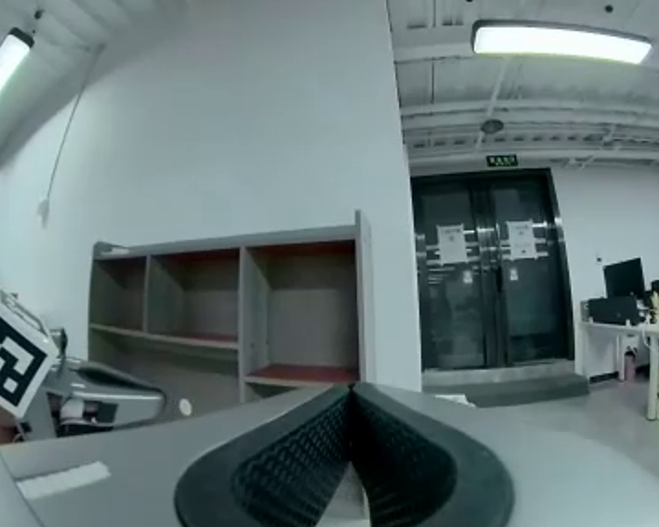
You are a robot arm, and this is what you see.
Can you tell how far the surface at column 390, row 94 is from the camera (inches)? Digits only. Answer: 26.3
What depth does the camera see the surface at column 119, row 107 at (inches)? Digits only. Answer: 42.0
Is distance camera to the surface at column 471, row 242 smaller than 60 inches? Reply YES or NO. Answer: NO
Answer this for the image: the surface at column 478, row 209 closer to the camera than the surface at column 372, row 207? Reply YES or NO. Answer: NO
In terms of distance to the camera, which is greater: the surface at column 363, row 21 or the surface at column 414, row 183? Answer: surface at column 414, row 183
I'd like to know the distance between the surface at column 390, row 94 and the surface at column 363, row 21. (in inches) Digits only. Answer: 14.5
How far would I have to move to get from the surface at column 478, row 209 to the surface at column 471, row 242 in a straight line (inches)? Digits only. Answer: 17.3
How much is the distance from the surface at column 414, row 183 to the surface at column 372, row 207 (inches)? Digits only. Answer: 120.0
